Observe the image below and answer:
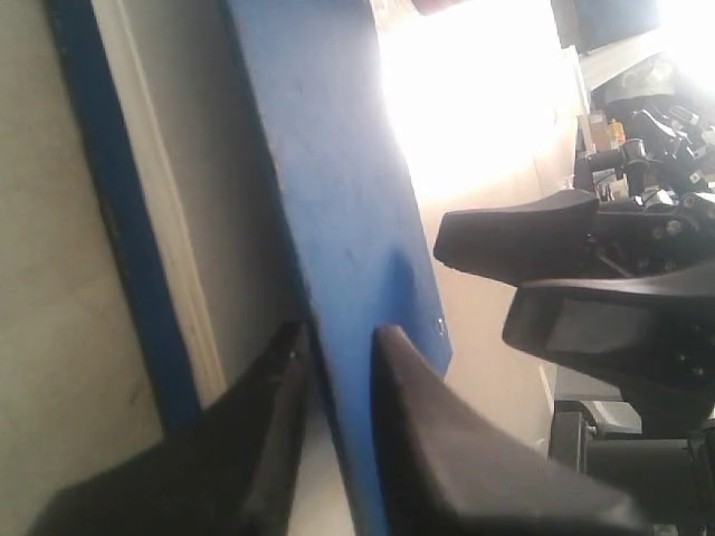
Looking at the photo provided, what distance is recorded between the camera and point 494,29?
2.188 ft

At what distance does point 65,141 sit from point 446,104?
0.333 meters

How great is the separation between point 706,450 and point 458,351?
28.5 cm

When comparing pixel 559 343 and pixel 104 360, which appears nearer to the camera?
pixel 104 360

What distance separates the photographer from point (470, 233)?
0.839 feet

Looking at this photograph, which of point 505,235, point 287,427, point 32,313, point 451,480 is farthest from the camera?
point 505,235

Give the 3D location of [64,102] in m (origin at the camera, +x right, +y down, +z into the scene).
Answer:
(-0.070, -0.034, 0.133)

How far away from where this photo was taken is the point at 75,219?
13.0cm

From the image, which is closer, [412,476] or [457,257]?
[412,476]

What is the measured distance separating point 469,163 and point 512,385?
0.182 m

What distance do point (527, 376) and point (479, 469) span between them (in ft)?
1.497

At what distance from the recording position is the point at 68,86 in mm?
134

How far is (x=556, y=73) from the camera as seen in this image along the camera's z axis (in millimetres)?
1250

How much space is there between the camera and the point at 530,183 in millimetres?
706

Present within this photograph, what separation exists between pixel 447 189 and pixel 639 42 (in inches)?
134.10

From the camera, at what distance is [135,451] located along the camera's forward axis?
13.1cm

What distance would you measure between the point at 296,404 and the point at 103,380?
0.182 feet

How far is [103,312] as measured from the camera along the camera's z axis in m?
0.131

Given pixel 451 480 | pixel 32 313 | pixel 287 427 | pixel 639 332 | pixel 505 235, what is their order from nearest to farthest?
pixel 451 480
pixel 287 427
pixel 32 313
pixel 639 332
pixel 505 235

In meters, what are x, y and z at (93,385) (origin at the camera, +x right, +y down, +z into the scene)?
(-0.059, 0.032, 0.125)

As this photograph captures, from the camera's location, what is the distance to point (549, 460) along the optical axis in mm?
67

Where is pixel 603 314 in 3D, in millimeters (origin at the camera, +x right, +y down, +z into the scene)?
(75, 22, 168)

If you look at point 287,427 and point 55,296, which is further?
point 55,296
